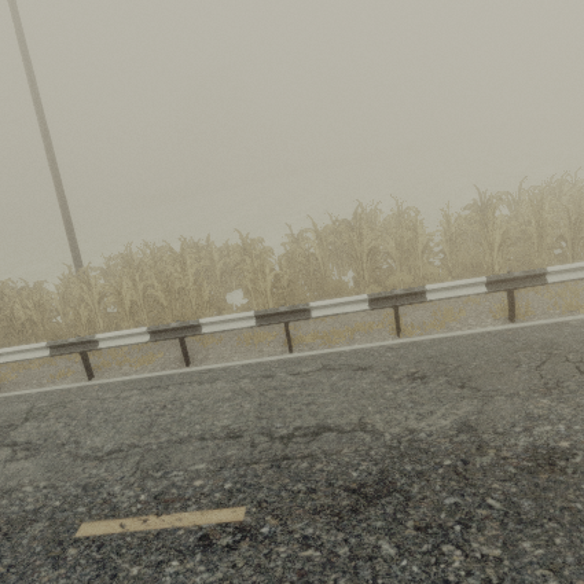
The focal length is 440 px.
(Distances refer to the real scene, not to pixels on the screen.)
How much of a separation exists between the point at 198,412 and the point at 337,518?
2.87 meters

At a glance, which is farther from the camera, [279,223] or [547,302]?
[279,223]

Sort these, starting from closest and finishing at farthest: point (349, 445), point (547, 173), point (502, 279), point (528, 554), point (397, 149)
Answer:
point (528, 554) → point (349, 445) → point (502, 279) → point (547, 173) → point (397, 149)

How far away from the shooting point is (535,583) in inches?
134

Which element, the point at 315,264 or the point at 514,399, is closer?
the point at 514,399

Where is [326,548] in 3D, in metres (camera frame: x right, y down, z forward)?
(0.29, 2.23, 3.95)

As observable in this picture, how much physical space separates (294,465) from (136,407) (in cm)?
312

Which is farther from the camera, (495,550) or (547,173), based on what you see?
(547,173)

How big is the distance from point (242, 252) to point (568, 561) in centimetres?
924

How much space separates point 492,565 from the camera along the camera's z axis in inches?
141

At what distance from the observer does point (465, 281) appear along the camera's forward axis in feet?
24.9

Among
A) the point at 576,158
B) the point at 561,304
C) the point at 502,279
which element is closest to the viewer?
the point at 502,279

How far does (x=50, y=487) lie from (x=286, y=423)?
296cm

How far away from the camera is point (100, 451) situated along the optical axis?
5.88 m

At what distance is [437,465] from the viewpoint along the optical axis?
15.3 feet

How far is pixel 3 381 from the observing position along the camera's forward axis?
9341 mm

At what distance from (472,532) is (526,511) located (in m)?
0.54

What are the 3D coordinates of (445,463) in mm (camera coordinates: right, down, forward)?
(1578, 1763, 4672)

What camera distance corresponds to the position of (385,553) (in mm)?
3823

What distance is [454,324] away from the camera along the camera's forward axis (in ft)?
27.3

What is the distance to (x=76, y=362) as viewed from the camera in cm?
966

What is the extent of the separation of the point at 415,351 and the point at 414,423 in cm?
205
